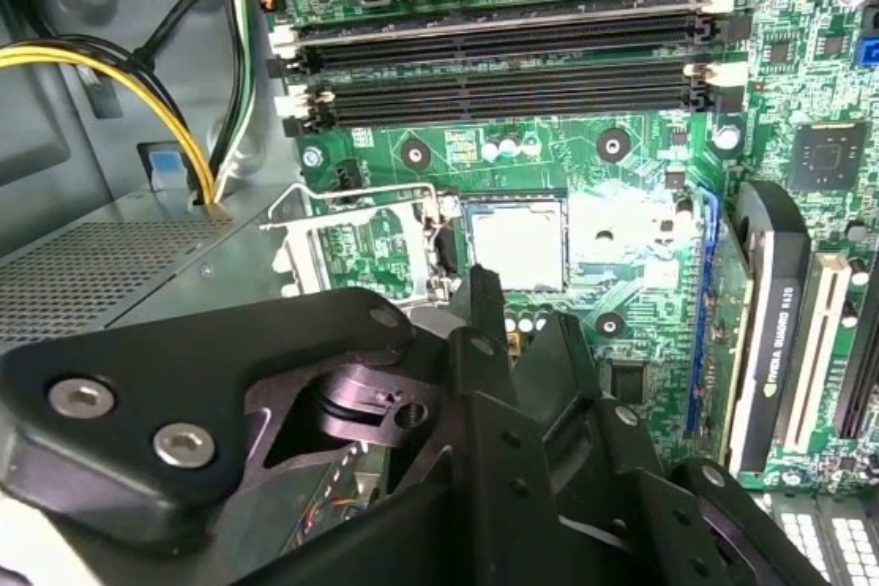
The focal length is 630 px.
- how wide would u say the cpu near (x=516, y=247) is
No need to be exact. Reply in plain English.
- To fit around the cpu near (x=516, y=247), the fingers should spread 4 cm.
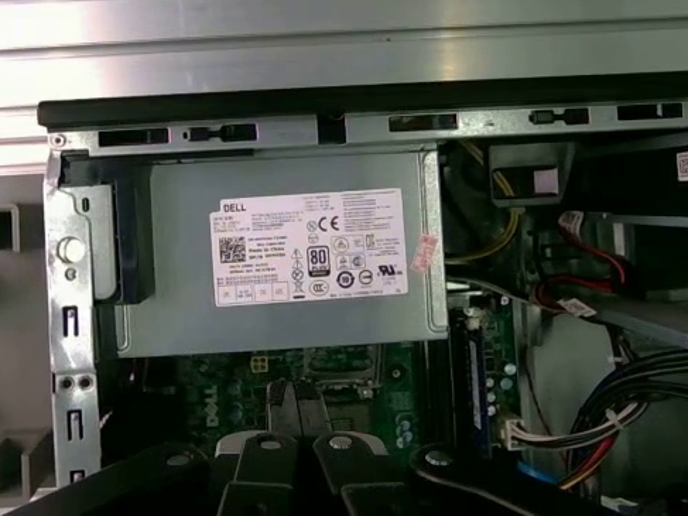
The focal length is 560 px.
- how wide would u say the labelled power box near (x=291, y=256) is
No need to be exact. Reply in plain English.
- To fit around the labelled power box near (x=291, y=256), the fingers should spread 7 cm.
